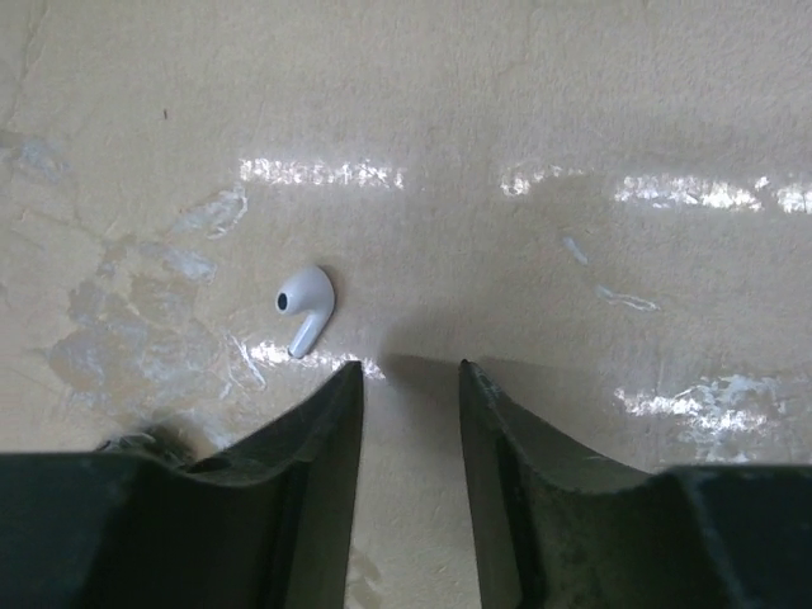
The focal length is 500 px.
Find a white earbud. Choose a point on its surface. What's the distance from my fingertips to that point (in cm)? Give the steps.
Where the fingertips would meet: at (411, 372), depth ≈ 14.9 cm
White earbud: at (308, 292), depth ≈ 15.3 cm
Ahead = object depth − fingertip depth = 15.3 − 14.9 = 0.4 cm
Right of the fingertips ≈ -3.1 cm
Down from the fingertips ≈ -2.4 cm
Total distance = √(ahead² + right² + down²) = √(0.4² + (-3.1)² + (-2.4)²) = 3.9 cm
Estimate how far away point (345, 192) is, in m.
0.154
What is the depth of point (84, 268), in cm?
18.6
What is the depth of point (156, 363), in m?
0.185
